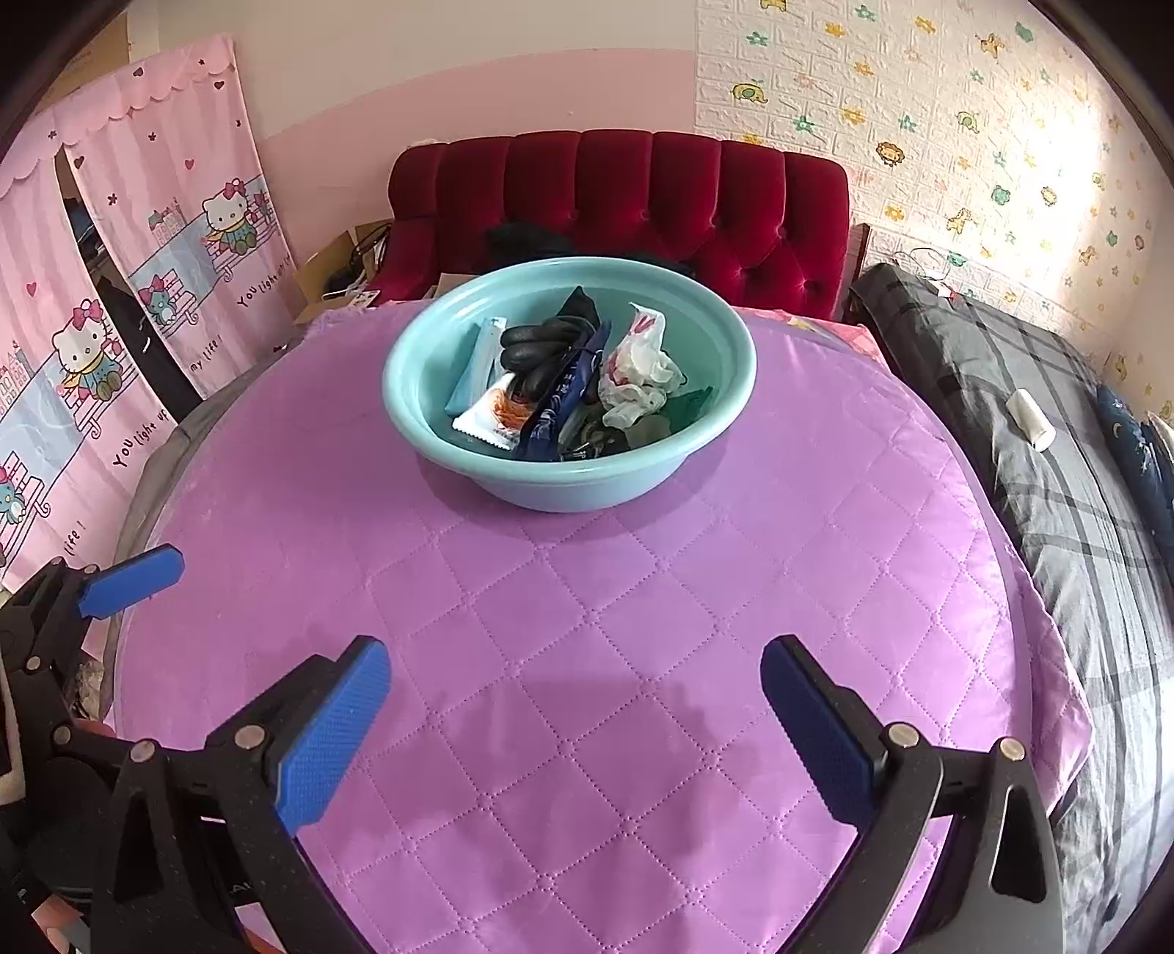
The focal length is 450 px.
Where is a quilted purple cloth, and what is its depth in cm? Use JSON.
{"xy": [577, 770], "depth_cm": 23.2}
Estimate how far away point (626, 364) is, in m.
0.31
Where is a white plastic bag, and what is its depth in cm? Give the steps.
Location: (637, 376)
Opposite edges: (607, 357), (676, 389)
Apparent span = sqrt((676 - 607)^2 + (389 - 357)^2) = 76 px
Real span ≈ 5.8 cm
Distance = focal length * real span / apparent span = 450 * 5.8 / 76 = 34.3 cm
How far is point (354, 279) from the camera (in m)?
1.09
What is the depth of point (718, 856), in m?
0.19
